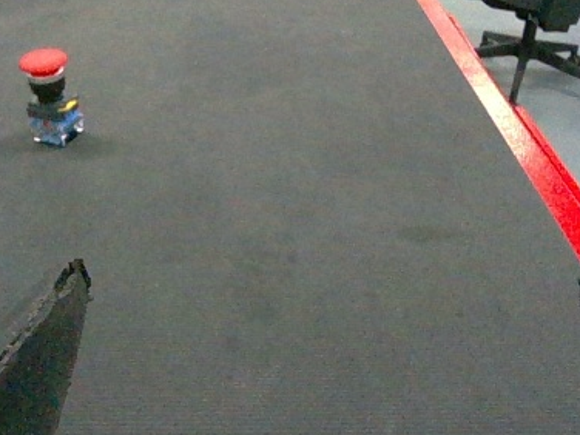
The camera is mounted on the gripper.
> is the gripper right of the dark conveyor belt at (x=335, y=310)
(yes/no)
No.
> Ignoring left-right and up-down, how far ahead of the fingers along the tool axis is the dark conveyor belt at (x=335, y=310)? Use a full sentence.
Depth-wise, along the approach, the dark conveyor belt at (x=335, y=310) lies in front of the fingers by 8.0 inches.
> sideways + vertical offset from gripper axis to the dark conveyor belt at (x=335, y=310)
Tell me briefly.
Shift 0.9 inches right and 8.4 inches down.
